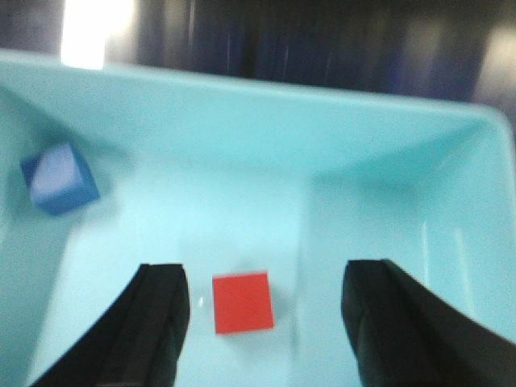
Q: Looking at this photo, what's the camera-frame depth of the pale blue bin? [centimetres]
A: 31.2 centimetres
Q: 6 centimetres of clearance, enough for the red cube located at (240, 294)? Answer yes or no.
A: yes
